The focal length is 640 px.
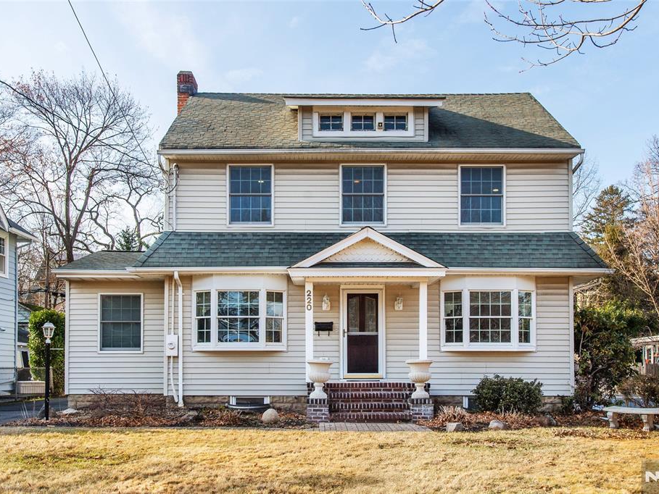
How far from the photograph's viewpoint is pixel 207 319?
14364mm

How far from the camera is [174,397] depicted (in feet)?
46.9

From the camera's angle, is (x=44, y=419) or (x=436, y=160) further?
(x=436, y=160)

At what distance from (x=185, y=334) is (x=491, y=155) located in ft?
26.6

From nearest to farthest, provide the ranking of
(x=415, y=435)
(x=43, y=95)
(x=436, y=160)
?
(x=415, y=435), (x=436, y=160), (x=43, y=95)

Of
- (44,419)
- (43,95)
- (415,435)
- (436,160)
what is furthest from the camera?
(43,95)

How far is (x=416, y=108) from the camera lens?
15478mm

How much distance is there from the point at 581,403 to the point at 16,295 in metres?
18.3

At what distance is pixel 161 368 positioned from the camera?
15080 mm

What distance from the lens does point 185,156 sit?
1472cm

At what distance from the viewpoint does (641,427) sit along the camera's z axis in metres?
11.5

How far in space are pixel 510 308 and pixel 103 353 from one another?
942cm

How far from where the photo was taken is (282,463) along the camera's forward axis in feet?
27.9

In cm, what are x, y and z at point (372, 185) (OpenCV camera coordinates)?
(103, -145, 1513)

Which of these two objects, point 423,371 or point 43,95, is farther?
point 43,95

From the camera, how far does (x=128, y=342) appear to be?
604 inches

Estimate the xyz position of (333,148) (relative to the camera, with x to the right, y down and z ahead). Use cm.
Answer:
(9, -227, 1484)

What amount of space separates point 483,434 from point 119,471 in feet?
19.0

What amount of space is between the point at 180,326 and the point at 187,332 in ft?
0.79

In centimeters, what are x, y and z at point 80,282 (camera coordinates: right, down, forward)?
(-594, 85, 1541)

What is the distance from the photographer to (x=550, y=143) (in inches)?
584

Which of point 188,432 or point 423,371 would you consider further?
point 423,371

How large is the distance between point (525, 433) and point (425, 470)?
3489 mm
